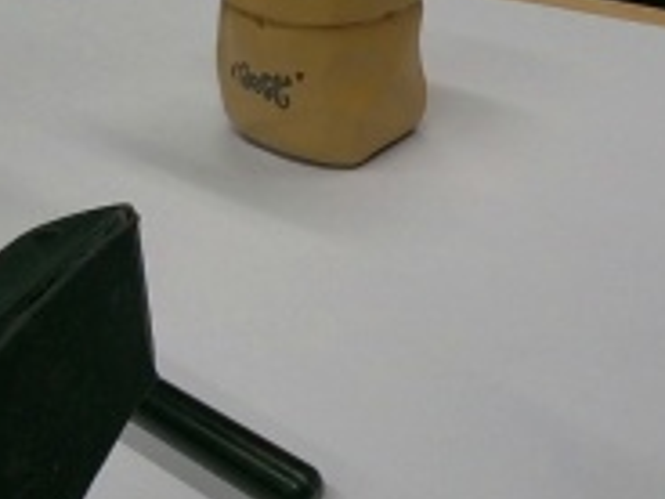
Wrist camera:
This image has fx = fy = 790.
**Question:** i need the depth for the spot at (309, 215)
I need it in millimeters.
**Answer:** Looks like 282 mm.

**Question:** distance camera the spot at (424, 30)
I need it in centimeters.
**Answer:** Its depth is about 43.2 cm.

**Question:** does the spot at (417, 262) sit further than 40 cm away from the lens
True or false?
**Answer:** False

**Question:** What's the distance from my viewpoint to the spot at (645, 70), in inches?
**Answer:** Roughly 14.6 in from the viewpoint.

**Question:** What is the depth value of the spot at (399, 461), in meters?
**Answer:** 0.189 m, roughly.

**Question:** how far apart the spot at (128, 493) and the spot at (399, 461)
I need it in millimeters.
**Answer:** Straight line: 62 mm.

